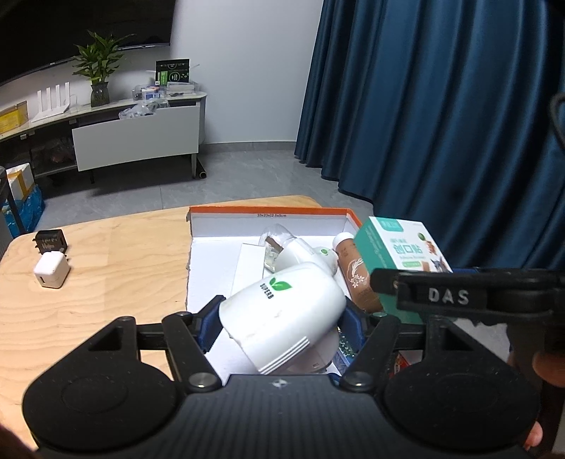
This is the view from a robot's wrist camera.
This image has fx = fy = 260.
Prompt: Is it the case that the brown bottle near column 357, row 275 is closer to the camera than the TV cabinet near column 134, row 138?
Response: yes

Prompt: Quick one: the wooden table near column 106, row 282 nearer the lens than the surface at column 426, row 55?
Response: yes

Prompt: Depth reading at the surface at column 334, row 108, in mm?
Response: 1454

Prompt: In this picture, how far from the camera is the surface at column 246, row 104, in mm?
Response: 1548

